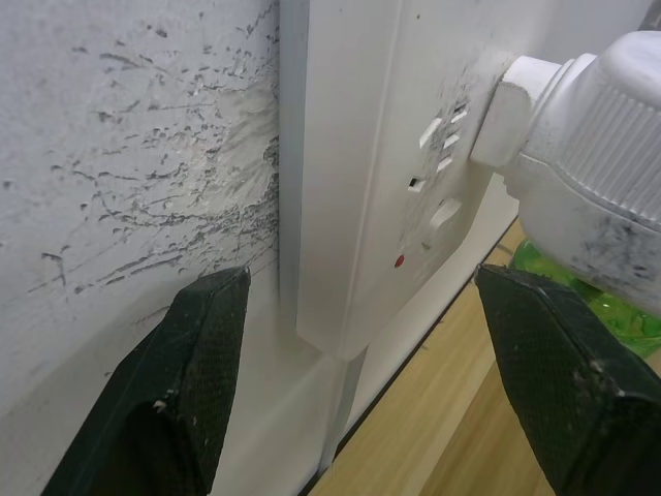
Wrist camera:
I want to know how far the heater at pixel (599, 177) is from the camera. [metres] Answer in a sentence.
It's roughly 0.081 m from the lens.
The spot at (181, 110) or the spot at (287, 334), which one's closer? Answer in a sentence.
I'd say the spot at (181, 110).
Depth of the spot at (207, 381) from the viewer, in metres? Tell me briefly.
Approximately 0.071 m.
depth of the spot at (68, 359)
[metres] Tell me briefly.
Estimated at 0.081 m.
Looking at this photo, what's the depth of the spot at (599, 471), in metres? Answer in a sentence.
The spot at (599, 471) sits about 0.062 m away.
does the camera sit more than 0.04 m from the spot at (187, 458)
yes
